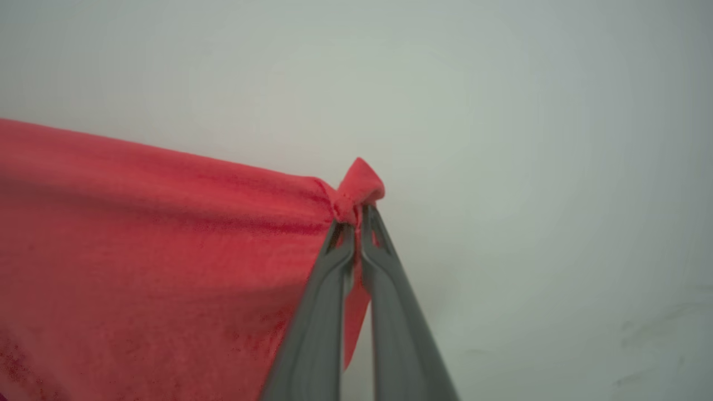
straight-line distance the garment @ x=167, y=251 to the point at x=563, y=196 ... 302 mm
distance camera to the point at x=513, y=87 ... 181 mm
distance between the point at x=150, y=290 and the pale wall @ x=501, y=112 ... 281 mm
lens-to-pale wall @ x=501, y=112 distance ... 187 mm
